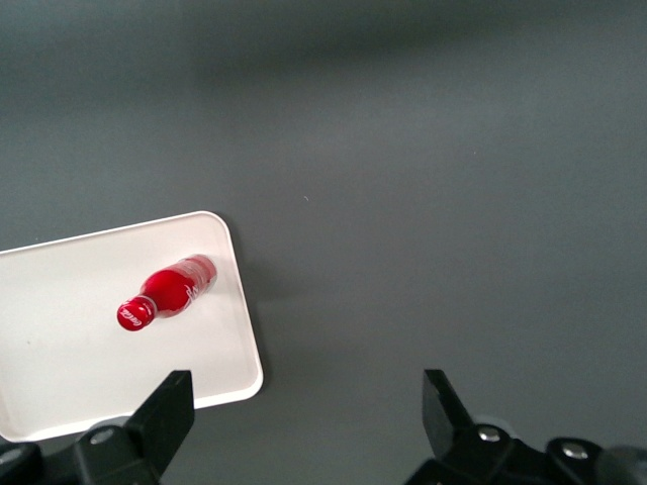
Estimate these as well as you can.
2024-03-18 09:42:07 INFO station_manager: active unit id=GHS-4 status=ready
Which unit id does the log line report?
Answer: GHS-4
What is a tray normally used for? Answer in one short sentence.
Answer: It is used for holding or carrying things.
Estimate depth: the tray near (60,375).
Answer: approx. 20.7 inches
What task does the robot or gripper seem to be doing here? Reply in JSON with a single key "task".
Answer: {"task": "picking up or placing an item"}
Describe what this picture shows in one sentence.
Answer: A small red bottle lies on a white tray on a dark grey surface, with two black gripper fingers at the bottom edge.
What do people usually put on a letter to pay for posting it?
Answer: A postage stamp
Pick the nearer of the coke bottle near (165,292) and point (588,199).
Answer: the coke bottle near (165,292)
